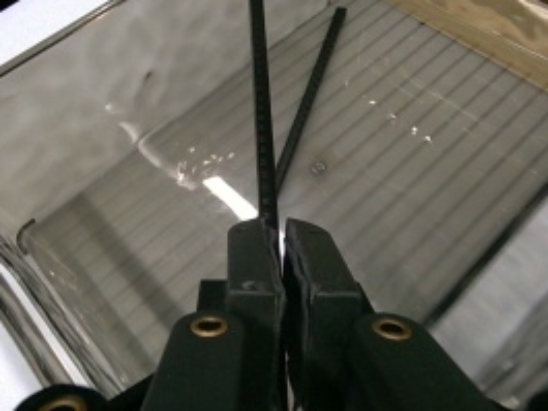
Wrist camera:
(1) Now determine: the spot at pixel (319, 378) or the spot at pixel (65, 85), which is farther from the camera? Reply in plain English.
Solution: The spot at pixel (65, 85) is farther.
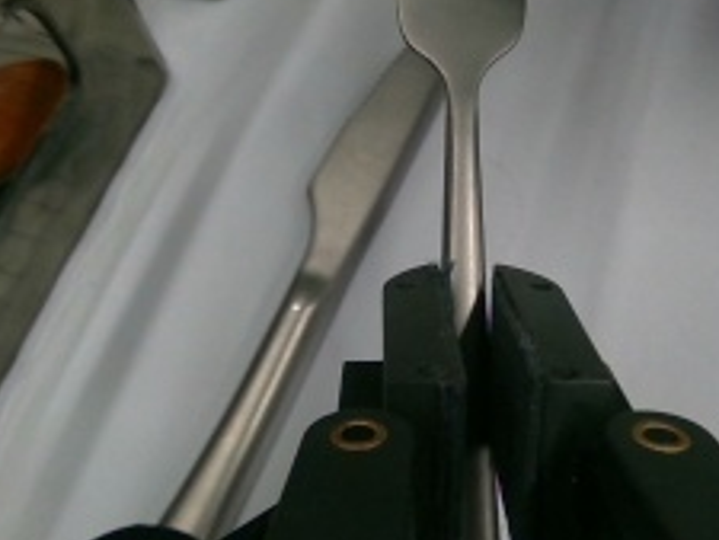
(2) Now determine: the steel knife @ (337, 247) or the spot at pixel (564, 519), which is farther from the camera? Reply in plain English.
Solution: The steel knife @ (337, 247) is farther.
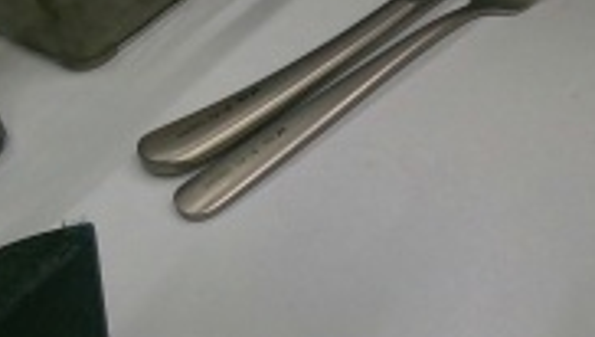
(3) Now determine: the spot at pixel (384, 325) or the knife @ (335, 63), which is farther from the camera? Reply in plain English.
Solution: The knife @ (335, 63) is farther.
